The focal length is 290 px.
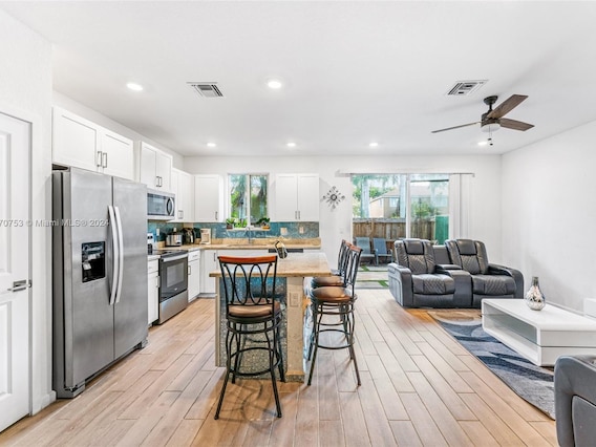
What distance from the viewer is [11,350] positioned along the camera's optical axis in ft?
6.70

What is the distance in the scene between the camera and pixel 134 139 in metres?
4.56

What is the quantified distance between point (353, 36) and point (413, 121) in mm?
2174

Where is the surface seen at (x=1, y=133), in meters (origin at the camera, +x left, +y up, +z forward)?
(1.96, 0.60, 2.01)

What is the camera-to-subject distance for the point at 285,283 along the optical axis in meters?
2.66

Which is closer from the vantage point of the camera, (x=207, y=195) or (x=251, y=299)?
(x=251, y=299)

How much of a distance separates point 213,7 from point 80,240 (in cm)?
203

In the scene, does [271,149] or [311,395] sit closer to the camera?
[311,395]

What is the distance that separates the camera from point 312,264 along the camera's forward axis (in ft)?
9.34

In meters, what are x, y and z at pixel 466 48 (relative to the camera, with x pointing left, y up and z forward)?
(-1.34, 1.39, 2.24)

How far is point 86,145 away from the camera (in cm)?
283

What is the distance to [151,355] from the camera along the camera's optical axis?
3.14 metres

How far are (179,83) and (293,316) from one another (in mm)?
2517

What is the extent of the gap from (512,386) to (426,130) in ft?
11.3

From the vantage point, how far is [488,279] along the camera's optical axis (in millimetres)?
4414

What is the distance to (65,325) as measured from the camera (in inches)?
92.3

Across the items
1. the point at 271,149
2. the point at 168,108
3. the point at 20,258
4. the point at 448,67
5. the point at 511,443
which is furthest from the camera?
the point at 271,149

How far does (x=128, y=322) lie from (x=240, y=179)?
3766 millimetres

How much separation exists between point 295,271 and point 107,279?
1.72m

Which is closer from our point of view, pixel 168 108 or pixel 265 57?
pixel 265 57

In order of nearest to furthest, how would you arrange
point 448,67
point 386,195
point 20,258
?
1. point 20,258
2. point 448,67
3. point 386,195

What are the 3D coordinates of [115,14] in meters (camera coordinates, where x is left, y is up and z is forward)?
(1.21, 1.40, 1.99)

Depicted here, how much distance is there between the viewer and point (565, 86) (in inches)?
112
